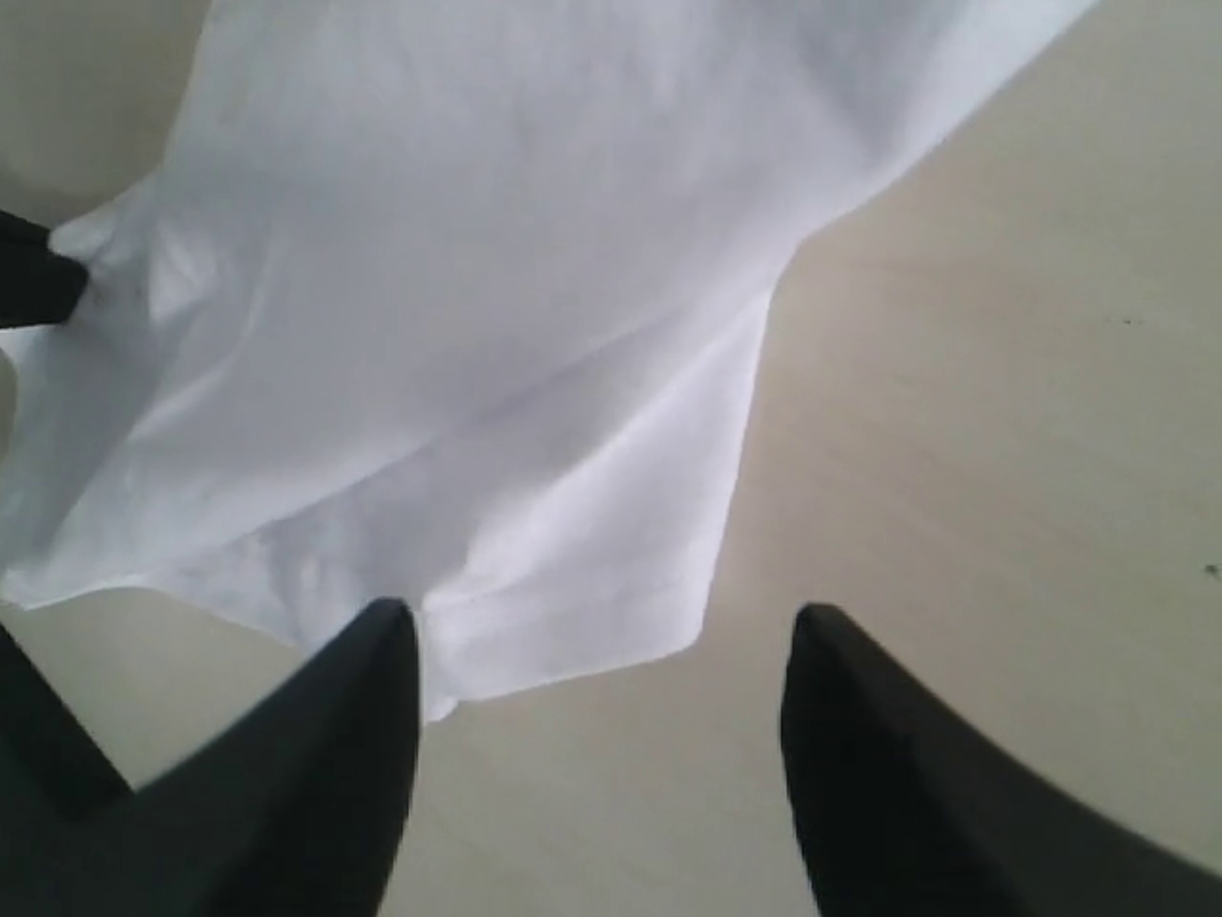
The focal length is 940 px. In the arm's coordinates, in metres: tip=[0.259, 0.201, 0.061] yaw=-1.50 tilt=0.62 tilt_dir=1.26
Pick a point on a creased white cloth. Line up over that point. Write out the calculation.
Creased white cloth: pixel (413, 335)
Going straight down, the gripper lands at: (786, 558)
Gap right in the image ≈ -0.078 m
Gap up in the image ≈ 0.038 m
Image right, in the arm's axes = (cos(yaw), sin(yaw)) = (cos(-1.50), sin(-1.50)) = (0.071, -0.997)
Image up, in the arm's axes = (-sin(yaw), cos(yaw)) = (0.997, 0.071)
Move = gap right × image right + gap up × image up = -0.078 × (0.071, -0.997) + 0.038 × (0.997, 0.071) = (0.032, 0.080) m
Target = tip + move = (0.259, 0.201) + (0.032, 0.080) = (0.291, 0.281) m
Distance to move = √(0.032² + 0.080²) = 0.086 m
Already lined up (within 0.02 m)? 0.086 ≥ 0.02, so no
